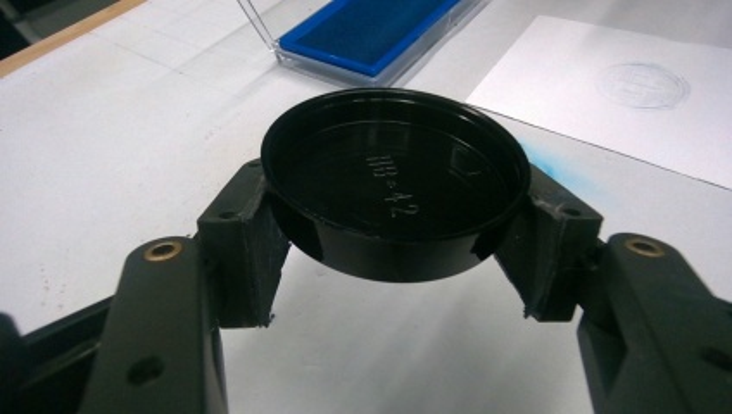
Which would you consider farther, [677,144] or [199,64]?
[199,64]

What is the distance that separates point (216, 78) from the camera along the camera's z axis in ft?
0.868

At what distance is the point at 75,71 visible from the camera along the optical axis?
0.993 ft

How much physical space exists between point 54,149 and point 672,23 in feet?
1.303

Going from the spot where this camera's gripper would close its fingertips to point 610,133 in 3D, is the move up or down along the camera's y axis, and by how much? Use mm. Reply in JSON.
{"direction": "up", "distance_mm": 32}

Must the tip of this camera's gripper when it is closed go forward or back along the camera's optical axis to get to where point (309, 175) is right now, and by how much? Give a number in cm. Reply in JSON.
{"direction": "back", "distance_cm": 2.2}

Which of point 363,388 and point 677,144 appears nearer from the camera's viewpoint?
point 363,388

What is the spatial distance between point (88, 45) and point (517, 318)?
40.3 cm

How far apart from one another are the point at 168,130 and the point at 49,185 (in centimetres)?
7.3

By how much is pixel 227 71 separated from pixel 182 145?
76 millimetres

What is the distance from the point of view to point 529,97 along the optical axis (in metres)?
0.207

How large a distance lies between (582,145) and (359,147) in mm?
141

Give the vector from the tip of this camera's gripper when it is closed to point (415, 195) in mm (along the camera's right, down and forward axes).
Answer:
(6, 2, -26)

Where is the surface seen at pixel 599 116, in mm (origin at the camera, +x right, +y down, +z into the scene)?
(119, -47, 190)

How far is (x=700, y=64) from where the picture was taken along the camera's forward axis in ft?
0.667

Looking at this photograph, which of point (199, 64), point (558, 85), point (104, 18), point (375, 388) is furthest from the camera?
point (104, 18)

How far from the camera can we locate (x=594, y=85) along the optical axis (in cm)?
20.5

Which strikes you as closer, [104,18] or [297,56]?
[297,56]

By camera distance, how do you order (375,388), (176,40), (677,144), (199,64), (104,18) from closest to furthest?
(375,388) < (677,144) < (199,64) < (176,40) < (104,18)

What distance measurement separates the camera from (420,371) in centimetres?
13.0

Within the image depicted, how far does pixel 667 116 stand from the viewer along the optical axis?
0.184m

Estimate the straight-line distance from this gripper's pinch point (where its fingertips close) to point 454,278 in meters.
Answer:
0.061

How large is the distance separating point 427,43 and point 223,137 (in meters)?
0.142

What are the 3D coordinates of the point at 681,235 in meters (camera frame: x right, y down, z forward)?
(0.124, 0.011, 0.146)

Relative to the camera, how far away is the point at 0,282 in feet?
0.584

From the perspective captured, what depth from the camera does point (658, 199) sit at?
0.516ft

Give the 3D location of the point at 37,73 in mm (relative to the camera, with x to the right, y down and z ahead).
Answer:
(-274, -112, 309)
